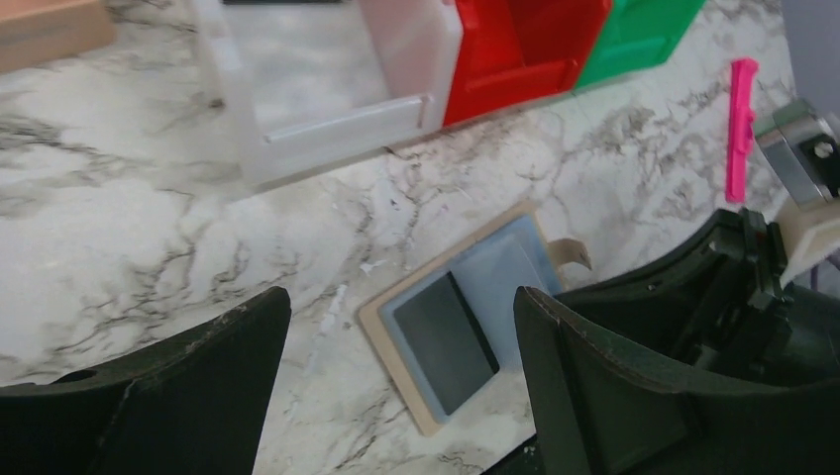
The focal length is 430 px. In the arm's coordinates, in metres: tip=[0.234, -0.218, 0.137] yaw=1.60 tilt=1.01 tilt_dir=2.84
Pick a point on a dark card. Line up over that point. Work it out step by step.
Dark card: at (447, 341)
Going straight down, the gripper lands at: (314, 284)
Offset right in the image: about 0.093 m
Offset up in the image: about -0.042 m
Image right, in the arm's axes = (cos(yaw), sin(yaw)) = (cos(1.60), sin(1.60)) = (-0.029, 1.000)
Image up, in the arm's axes = (-sin(yaw), cos(yaw)) = (-1.000, -0.029)
Move = offset right * image right + offset up * image up = 0.093 * (-0.029, 1.000) + (-0.042) * (-1.000, -0.029) = (0.039, 0.094) m
New position = tip + move = (0.234, -0.218) + (0.039, 0.094) = (0.273, -0.124) m
Length of the move = sqrt(0.039^2 + 0.094^2) = 0.102 m
Lined up to begin with (within 0.02 m)? 0.102 >= 0.02, so no
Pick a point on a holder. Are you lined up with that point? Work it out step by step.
Holder: at (515, 262)
Going straight down, the gripper lands at: (314, 284)
Offset right in the image: about 0.141 m
Offset up in the image: about 0.014 m
Image right, in the arm's axes = (cos(yaw), sin(yaw)) = (cos(1.60), sin(1.60)) = (-0.029, 1.000)
Image up, in the arm's axes = (-sin(yaw), cos(yaw)) = (-1.000, -0.029)
Move = offset right * image right + offset up * image up = 0.141 * (-0.029, 1.000) + 0.014 * (-1.000, -0.029) = (-0.018, 0.141) m
New position = tip + move = (0.234, -0.218) + (-0.018, 0.141) = (0.216, -0.077) m
Length of the move = sqrt((-0.018)^2 + 0.141^2) = 0.142 m
Lined up (within 0.02 m)? 0.142 >= 0.02, so no
